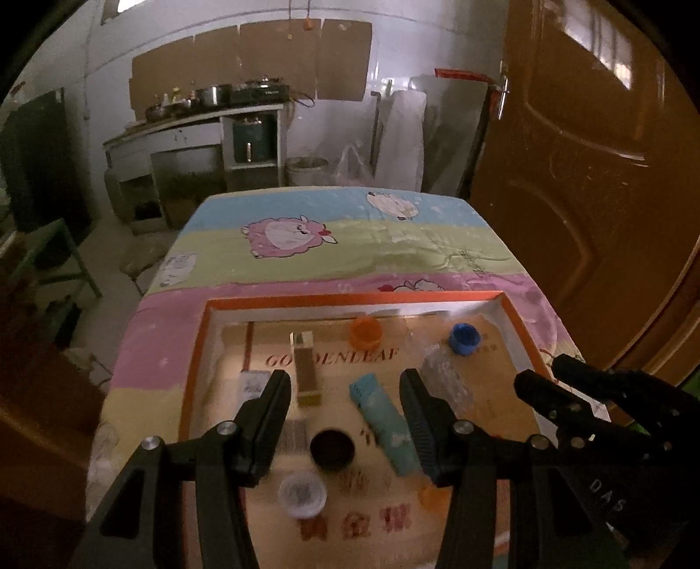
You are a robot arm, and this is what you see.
1. Tell which is farther away: the striped cartoon-sheep cloth @ [350, 245] or point [236, 176].
Point [236, 176]
2. Depth to point [434, 468], please. Report lengths in centimetres. A rough figure will do. Spell it out.
Seven centimetres
3. Say the depth of point [419, 344]. Report lengths in centimetres. A rough figure will do. Spell it out.
Twenty-four centimetres
